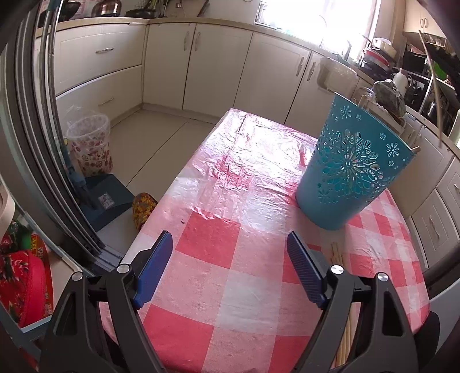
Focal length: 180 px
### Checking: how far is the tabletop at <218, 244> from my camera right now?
roughly 0.169 meters

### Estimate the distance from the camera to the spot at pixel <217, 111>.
roughly 1.178 meters

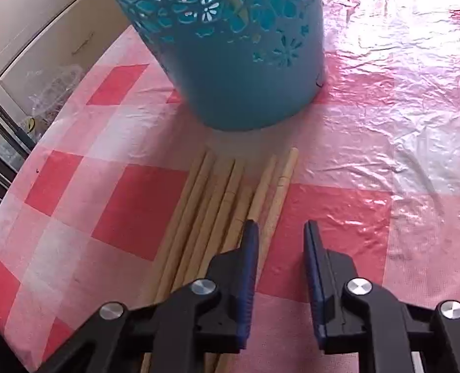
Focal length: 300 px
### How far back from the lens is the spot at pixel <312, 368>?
roughly 0.098 meters

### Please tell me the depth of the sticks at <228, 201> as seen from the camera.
roughly 0.154 meters

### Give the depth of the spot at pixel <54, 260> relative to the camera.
roughly 0.175 meters

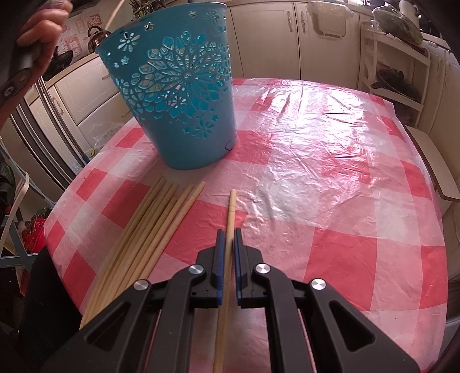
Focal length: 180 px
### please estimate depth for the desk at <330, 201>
roughly 0.131 meters

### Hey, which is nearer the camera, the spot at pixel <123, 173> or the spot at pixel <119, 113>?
the spot at pixel <123, 173>

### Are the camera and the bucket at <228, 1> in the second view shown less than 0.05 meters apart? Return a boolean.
false

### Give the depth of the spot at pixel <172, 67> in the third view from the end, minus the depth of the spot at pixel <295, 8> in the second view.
0.860 meters

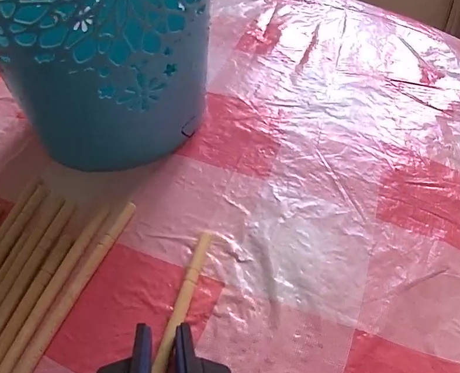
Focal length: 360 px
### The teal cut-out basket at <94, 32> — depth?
roughly 0.112 meters

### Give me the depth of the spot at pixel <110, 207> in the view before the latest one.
roughly 0.175 meters

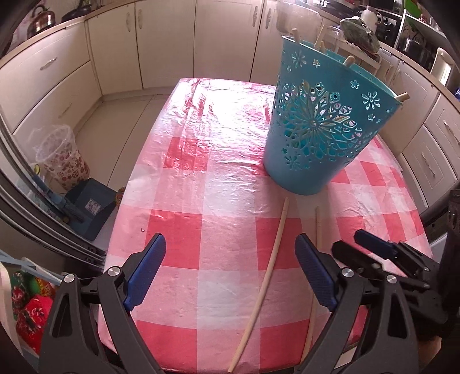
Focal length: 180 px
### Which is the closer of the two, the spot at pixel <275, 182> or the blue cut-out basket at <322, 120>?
the blue cut-out basket at <322, 120>

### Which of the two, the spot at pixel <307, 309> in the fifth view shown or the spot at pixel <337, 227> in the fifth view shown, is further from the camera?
the spot at pixel <337, 227> in the fifth view shown

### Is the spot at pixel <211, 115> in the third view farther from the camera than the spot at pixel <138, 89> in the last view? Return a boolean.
false

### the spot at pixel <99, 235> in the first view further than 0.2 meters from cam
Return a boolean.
true

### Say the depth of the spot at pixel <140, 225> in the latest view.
roughly 0.159 meters

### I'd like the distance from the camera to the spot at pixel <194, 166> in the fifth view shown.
roughly 0.211 meters

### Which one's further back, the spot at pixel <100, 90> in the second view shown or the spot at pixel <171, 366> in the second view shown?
the spot at pixel <100, 90> in the second view shown

